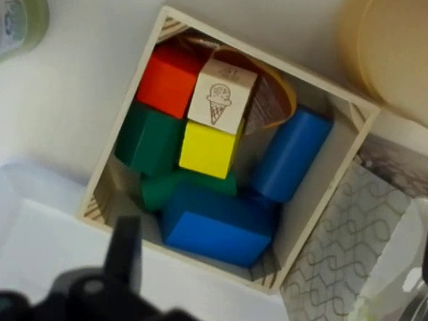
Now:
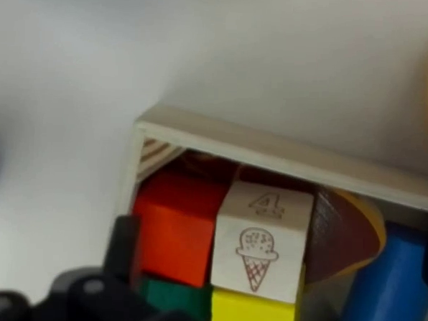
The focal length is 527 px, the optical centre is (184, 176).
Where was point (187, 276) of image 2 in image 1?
[173, 110]
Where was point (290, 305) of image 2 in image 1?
[233, 135]
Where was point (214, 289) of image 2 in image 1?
[188, 121]
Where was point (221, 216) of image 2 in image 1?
[201, 74]
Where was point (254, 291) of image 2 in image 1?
[213, 124]
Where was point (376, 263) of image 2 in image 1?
[288, 122]
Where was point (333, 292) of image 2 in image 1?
[259, 144]
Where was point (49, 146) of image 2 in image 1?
[88, 16]
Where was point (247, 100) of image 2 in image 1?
[226, 8]
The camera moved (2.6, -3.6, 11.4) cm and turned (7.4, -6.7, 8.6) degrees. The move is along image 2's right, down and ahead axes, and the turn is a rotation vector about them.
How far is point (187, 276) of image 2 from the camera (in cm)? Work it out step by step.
Same point in image 1: (173, 110)
Lens distortion: small
Without the rotation = (173, 110) rotated by (-7.4, 6.7, -8.6) degrees = (230, 176)
Disparity in y = 176 - 276 = -100 px
Pixels from centre = 176 - 176 = 0 px
Depth = (focal length * move down - pixels from centre * move ahead) / disparity = (527 * (-3.6) - 0 * 11.4) / (-100) = (-1897.2 - 0) / (-100) = -1897.2 / (-100) = 19.0 cm
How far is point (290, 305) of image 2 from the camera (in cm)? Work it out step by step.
Same point in image 1: (233, 135)
Lens distortion: small
Without the rotation = (233, 135) rotated by (-7.4, 6.7, -8.6) degrees = (294, 191)
Disparity in y = 191 - 305 = -114 px
Pixels from centre = 191 - 176 = 15 px
Depth = (focal length * move down - pixels from centre * move ahead) / disparity = (527 * (-3.6) - 15 * 11.4) / (-114) = (-1897.2 - 171) / (-114) = -2068.2 / (-114) = 18.1 cm
